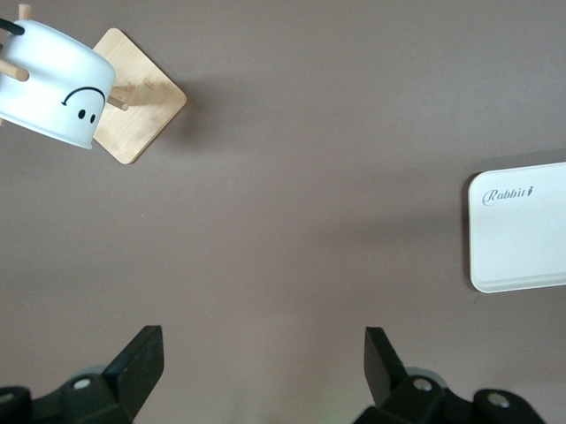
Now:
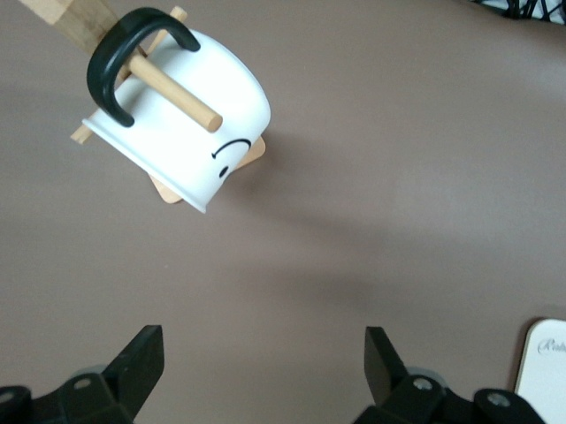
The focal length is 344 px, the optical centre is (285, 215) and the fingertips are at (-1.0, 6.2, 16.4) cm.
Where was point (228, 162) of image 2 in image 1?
[84, 106]
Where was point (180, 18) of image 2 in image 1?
[25, 12]
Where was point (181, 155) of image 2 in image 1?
[38, 108]
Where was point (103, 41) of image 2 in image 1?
out of view
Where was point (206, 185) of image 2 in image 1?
[70, 125]
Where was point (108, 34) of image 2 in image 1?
out of view
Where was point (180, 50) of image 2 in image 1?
[15, 36]
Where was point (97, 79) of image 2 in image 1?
out of view
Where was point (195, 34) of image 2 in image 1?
[19, 20]
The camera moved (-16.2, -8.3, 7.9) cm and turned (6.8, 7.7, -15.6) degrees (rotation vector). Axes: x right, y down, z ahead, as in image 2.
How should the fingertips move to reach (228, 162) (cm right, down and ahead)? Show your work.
Match in image 1: (84, 106)
Lens distortion: small
With the camera's turn undone = (84, 106) rotated by (-6.8, -7.7, 15.6) degrees = (61, 84)
Shift in x = 61 − 228 = -167 px
Pixels from centre = 61 − 285 = -224 px
Depth = (focal length × move right − pixels from centre × move ahead) / shift = (344 × (-16.2) − (-224) × 7.9) / (-167) = (-5572.8 − (-1769.6)) / (-167) = -3803.2 / (-167) = 22.8 cm
Right of the camera = (x − centre x) × depth / focal length = (228 − 285) × 22.8 / 344 = -3.8 cm
Down from the camera = (y − centre y) × depth / focal length = (162 − 215) × 22.8 / 344 = -3.5 cm
Offset = (right, down, depth) − fingertips = (-3.8, -3.5, 22.8) − (-1.0, 6.2, 16.4) = (-2.8, -9.7, 6.4) cm
If I closed now, would that point be between the fingertips? no
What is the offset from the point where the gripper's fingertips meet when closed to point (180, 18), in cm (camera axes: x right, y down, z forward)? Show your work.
Match in image 1: (25, 12)
Lens distortion: small
With the camera's turn undone = (25, 12) rotated by (-6.8, -7.7, 15.6) degrees = (33, -23)
Shift in x = 33 − 180 = -147 px
Pixels from centre = 33 − 285 = -252 px
Depth = (focal length × move right − pixels from centre × move ahead) / shift = (344 × (-16.2) − (-252) × 7.9) / (-147) = (-5572.8 − (-1990.8)) / (-147) = -3582 / (-147) = 24.4 cm
Right of the camera = (x − centre x) × depth / focal length = (180 − 285) × 24.4 / 344 = -7.4 cm
Down from the camera = (y − centre y) × depth / focal length = (18 − 215) × 24.4 / 344 = -14.0 cm
Offset = (right, down, depth) − fingertips = (-7.4, -14.0, 24.4) − (-1.0, 6.2, 16.4) = (-6.4, -20.2, 8.0) cm
If I closed now, would that point be between the fingertips? no
